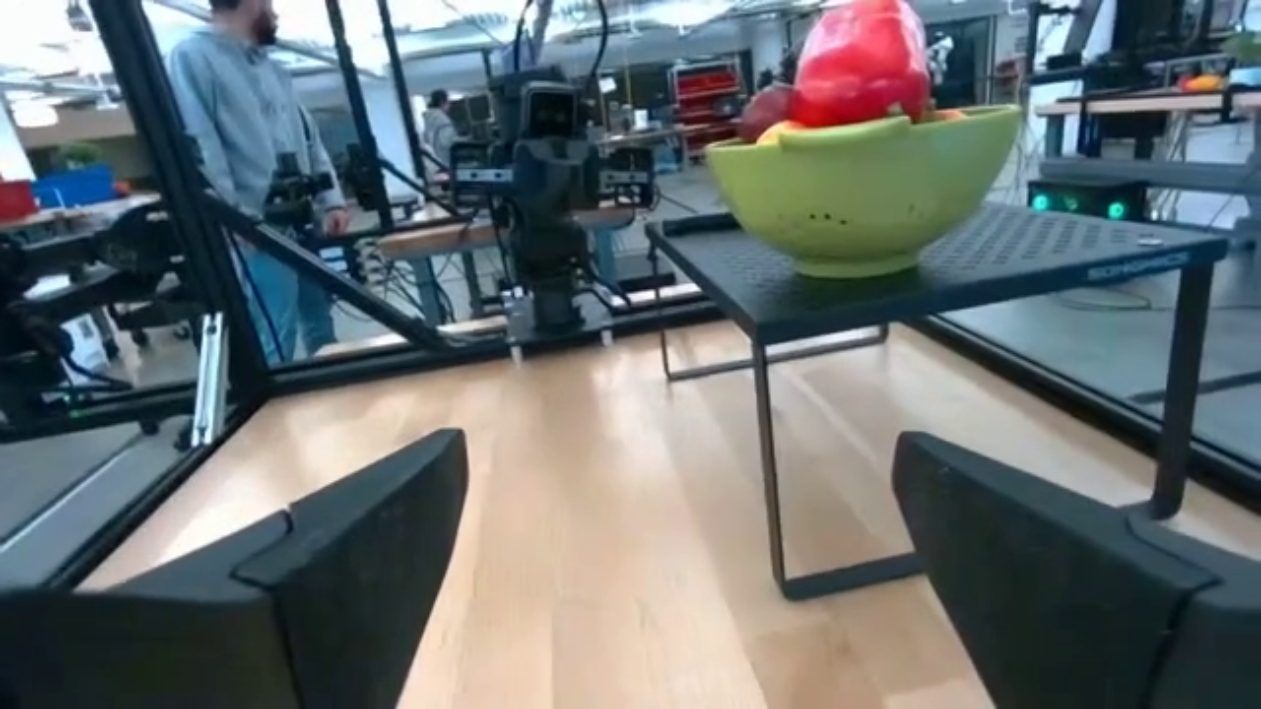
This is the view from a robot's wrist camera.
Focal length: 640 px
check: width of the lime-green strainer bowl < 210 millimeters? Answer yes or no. Yes
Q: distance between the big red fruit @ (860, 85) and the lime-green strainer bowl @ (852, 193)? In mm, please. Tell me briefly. Straight-line distance, the big red fruit @ (860, 85) to the lime-green strainer bowl @ (852, 193): 44 millimeters.
